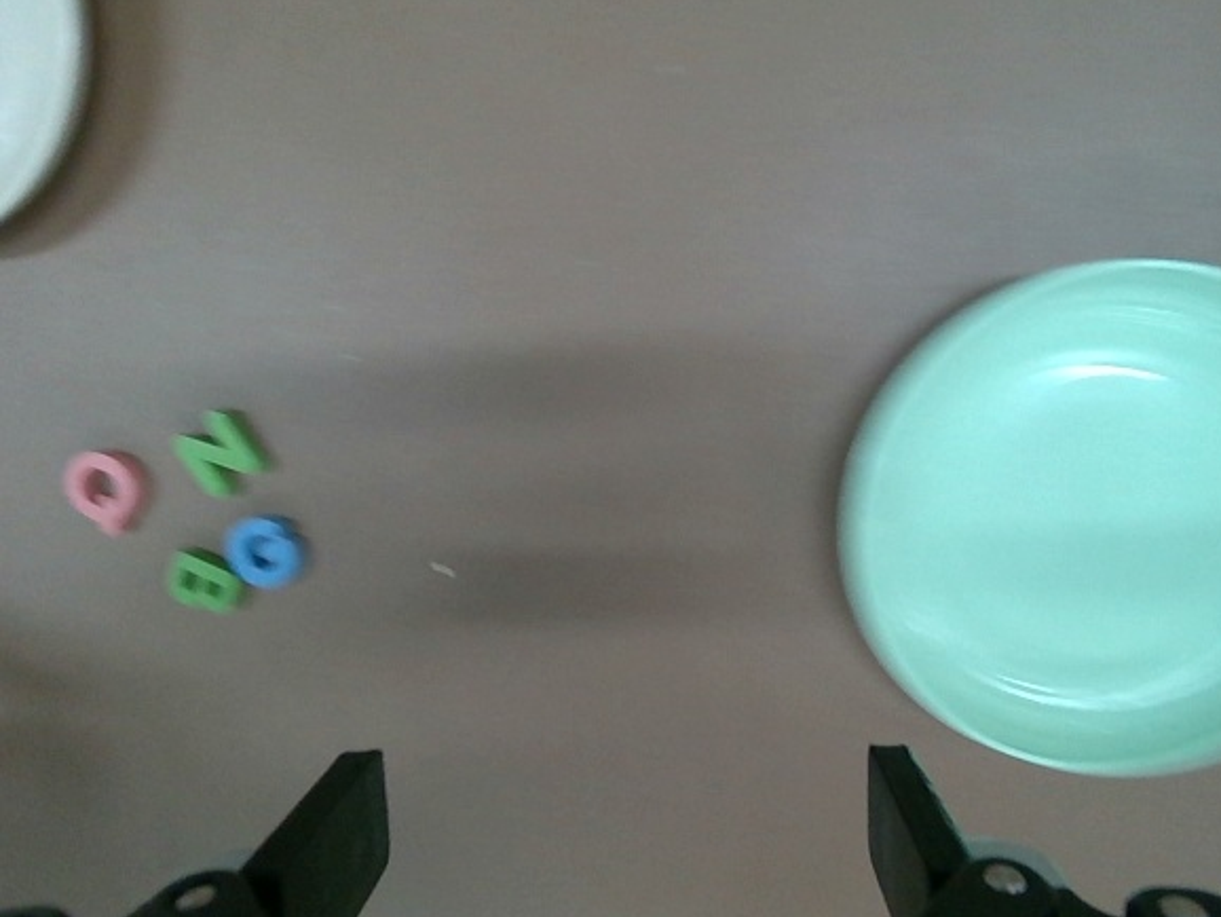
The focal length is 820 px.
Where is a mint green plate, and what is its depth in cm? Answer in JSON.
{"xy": [1099, 514], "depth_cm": 32.3}
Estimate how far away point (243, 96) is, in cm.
33.5
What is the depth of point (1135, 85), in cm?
29.8
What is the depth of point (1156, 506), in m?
0.32
